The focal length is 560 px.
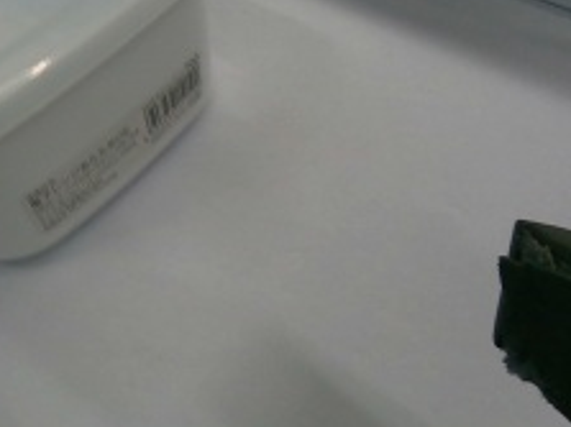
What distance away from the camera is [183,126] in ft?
0.594

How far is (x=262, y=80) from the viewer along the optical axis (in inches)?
8.02

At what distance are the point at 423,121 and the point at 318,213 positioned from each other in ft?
0.167

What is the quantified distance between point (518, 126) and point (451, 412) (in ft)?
0.317

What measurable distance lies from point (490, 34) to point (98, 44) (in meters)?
0.150

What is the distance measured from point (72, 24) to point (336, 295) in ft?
0.321

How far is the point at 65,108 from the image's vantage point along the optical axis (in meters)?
0.132

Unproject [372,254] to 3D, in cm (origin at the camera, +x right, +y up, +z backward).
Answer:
(2.4, -1.2, -16.5)

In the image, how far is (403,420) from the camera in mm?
140

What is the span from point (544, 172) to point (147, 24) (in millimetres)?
125

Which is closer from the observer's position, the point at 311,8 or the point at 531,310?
the point at 531,310

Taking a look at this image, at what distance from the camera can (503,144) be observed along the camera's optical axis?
0.188 meters

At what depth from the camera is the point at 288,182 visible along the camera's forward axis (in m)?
0.178

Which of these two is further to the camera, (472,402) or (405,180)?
(405,180)

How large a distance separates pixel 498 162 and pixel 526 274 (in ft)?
0.334

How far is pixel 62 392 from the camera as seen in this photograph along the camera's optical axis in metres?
0.140

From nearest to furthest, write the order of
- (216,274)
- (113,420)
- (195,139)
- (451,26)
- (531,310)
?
1. (531,310)
2. (113,420)
3. (216,274)
4. (195,139)
5. (451,26)

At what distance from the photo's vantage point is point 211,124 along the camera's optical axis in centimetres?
19.1

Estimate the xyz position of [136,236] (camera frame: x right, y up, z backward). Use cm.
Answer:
(-4.6, -0.7, -16.6)

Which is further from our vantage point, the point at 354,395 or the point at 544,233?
the point at 354,395

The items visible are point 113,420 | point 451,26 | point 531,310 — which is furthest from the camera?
point 451,26

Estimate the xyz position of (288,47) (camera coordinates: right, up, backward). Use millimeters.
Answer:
(0, 63, -213)

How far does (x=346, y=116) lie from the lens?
0.194 m
